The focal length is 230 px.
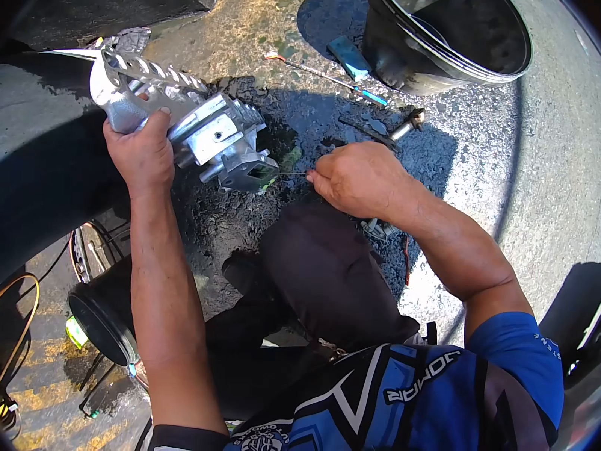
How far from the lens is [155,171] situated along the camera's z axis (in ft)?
0.668

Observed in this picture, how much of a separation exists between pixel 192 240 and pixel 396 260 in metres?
0.654

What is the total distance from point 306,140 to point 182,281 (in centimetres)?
46.3

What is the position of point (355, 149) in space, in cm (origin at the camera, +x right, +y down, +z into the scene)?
(6.2, -8.7, 24.8)

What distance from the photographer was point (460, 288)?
0.243 meters

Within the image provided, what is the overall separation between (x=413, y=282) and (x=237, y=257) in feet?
1.857

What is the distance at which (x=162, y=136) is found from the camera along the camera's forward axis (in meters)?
0.197

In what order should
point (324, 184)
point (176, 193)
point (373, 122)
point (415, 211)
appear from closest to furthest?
point (415, 211) < point (324, 184) < point (373, 122) < point (176, 193)

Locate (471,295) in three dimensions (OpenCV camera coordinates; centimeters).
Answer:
(22.8, 8.9, 23.5)

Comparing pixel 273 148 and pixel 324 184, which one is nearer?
pixel 324 184

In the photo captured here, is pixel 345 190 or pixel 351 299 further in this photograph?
pixel 351 299

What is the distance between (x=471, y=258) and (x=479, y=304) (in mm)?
61

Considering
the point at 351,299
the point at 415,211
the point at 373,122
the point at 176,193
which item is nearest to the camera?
the point at 415,211

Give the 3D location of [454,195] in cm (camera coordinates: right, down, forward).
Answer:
(45.5, -9.3, 57.2)

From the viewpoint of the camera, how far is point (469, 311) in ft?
0.736

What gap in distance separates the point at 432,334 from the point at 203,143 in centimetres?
54.2

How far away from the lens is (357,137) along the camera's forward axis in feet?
1.790

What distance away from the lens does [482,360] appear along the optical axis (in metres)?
0.127

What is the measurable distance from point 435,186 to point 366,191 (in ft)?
1.517

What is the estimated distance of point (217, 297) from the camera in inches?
31.00

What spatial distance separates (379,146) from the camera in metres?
0.258

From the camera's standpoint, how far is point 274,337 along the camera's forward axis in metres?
0.899

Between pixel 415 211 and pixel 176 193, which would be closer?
pixel 415 211
